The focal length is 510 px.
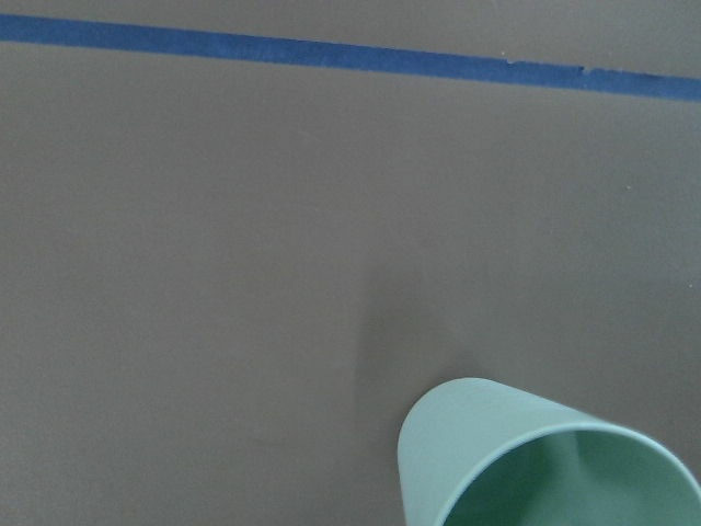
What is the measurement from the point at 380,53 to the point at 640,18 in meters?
0.109

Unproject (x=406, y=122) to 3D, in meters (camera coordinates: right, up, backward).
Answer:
(0.022, 0.056, -0.200)

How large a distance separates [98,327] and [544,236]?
0.581 ft

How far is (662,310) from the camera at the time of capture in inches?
8.36

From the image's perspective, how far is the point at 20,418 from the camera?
0.188 meters

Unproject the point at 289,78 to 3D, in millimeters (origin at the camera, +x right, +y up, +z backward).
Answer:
(-23, 72, -195)

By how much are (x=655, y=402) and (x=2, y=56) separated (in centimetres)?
28.9

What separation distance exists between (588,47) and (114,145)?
7.48 inches

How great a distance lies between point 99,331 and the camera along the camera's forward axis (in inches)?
7.47

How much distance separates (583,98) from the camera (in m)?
0.206

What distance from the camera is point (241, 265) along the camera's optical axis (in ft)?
0.638

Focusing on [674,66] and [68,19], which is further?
[674,66]

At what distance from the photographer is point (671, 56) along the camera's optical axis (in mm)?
210

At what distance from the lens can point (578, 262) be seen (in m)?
0.208

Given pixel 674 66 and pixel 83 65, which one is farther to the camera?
pixel 674 66

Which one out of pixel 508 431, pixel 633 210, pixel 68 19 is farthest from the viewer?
pixel 633 210

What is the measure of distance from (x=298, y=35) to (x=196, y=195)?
0.238 feet

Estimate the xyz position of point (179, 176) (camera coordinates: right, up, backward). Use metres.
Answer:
(-0.065, 0.033, -0.191)

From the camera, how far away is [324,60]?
0.196 m

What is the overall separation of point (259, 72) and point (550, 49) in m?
0.116

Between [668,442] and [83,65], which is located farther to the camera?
[668,442]

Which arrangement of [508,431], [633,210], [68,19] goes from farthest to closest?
[633,210] → [68,19] → [508,431]

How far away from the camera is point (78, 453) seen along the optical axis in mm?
190
